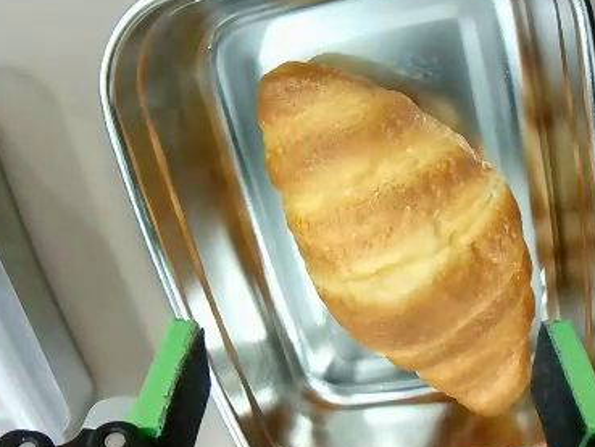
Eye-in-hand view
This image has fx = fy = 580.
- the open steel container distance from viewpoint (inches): 6.4
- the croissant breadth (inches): 2.6
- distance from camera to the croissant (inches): 6.3
